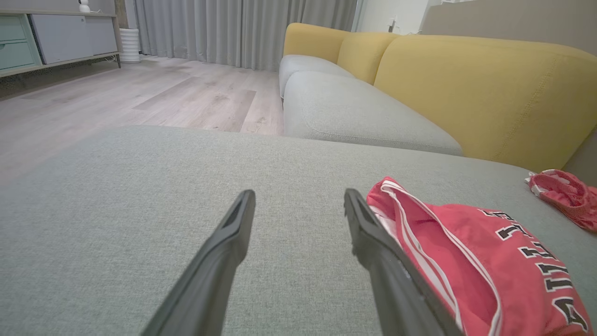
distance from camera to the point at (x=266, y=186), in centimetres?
30.7
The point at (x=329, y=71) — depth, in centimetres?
166.2
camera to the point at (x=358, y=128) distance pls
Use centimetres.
68.9
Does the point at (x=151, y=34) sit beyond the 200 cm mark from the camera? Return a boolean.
true
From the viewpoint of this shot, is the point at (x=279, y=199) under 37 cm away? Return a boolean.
true
